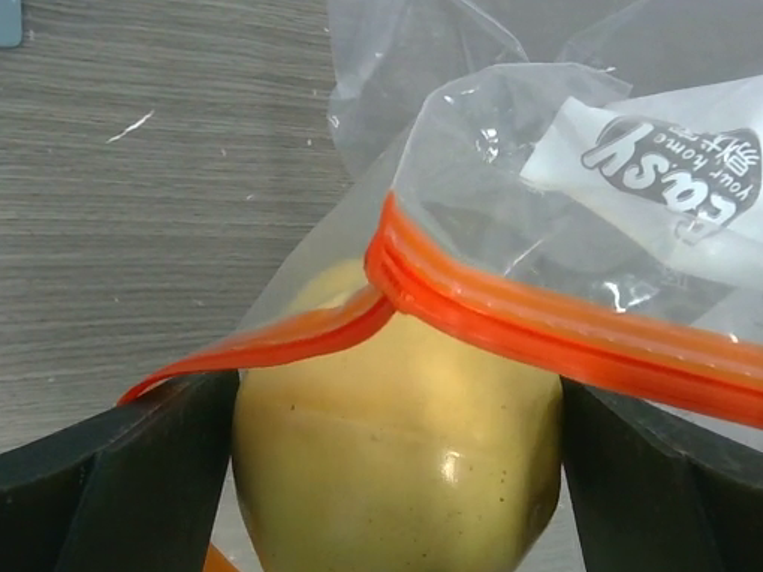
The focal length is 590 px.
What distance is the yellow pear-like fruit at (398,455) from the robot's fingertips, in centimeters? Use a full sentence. The separation between the fingertips and the yellow pear-like fruit at (398,455) measures 4.2 centimeters.
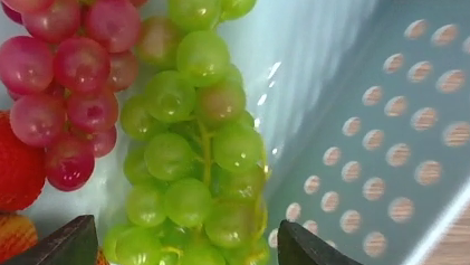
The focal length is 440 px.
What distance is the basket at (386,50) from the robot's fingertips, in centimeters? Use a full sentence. The separation between the fingertips and the basket at (386,50) measures 11.1 centimeters.
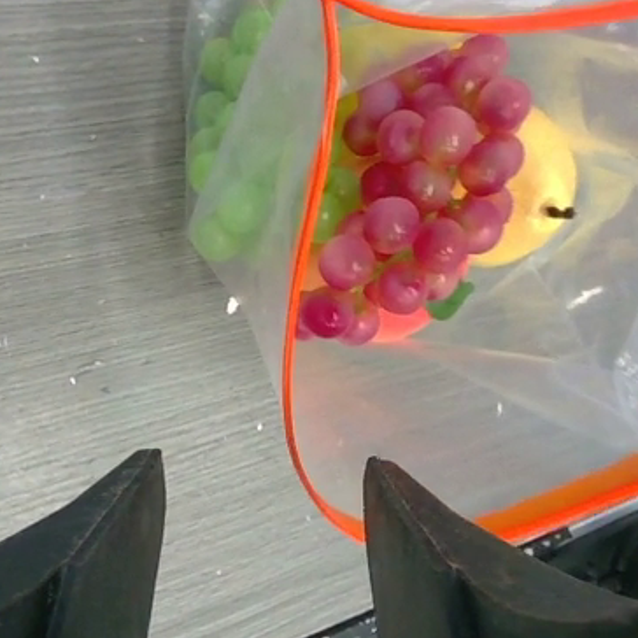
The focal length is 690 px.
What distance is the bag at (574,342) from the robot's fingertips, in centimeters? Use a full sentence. The separation between the fingertips and the bag at (574,342) measures 34.6 centimeters.
